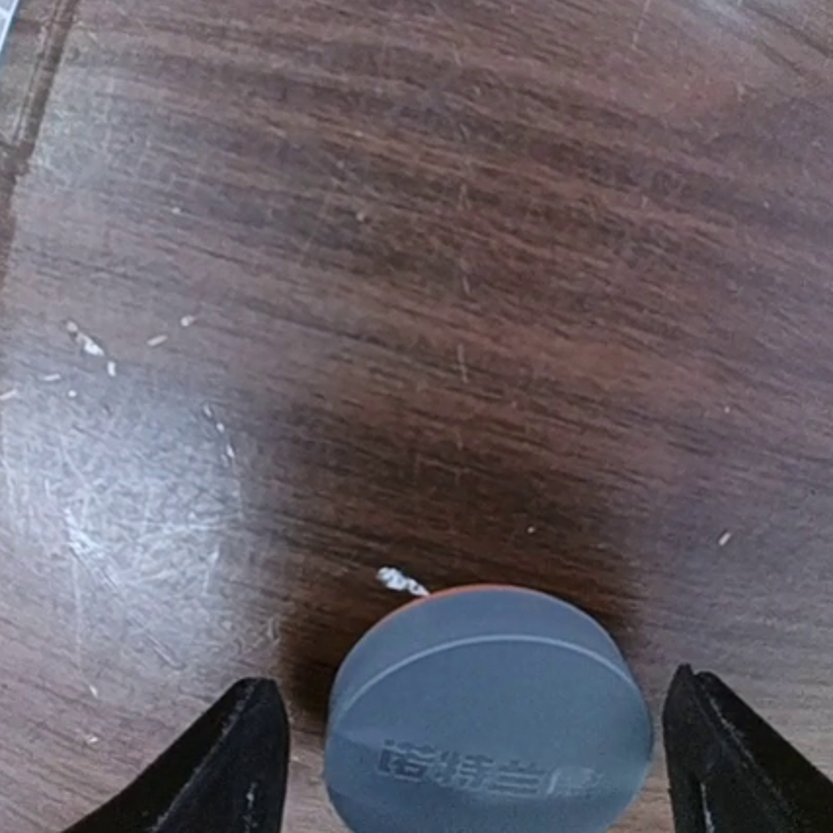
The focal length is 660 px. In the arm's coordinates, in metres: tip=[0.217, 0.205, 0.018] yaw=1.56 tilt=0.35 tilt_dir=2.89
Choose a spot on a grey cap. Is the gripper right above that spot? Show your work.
Grey cap: pixel (486, 716)
Where the gripper would land: (476, 714)
Offset right in the picture ≈ 0.001 m
Offset up in the picture ≈ 0.004 m
Picture right, in the arm's axes = (cos(yaw), sin(yaw)) = (cos(1.56), sin(1.56)) = (0.011, 1.000)
Picture up, in the arm's axes = (-sin(yaw), cos(yaw)) = (-1.000, 0.011)
Move = offset right × picture right + offset up × picture up = 0.001 × (0.011, 1.000) + 0.004 × (-1.000, 0.011) = (-0.004, 0.001) m
Target = tip + move = (0.217, 0.205) + (-0.004, 0.001) = (0.213, 0.206) m
Length of the move = √((-0.004)² + 0.001²) = 0.004 m
Lined up (within 0.02 m)? 0.004 < 0.02, so yes
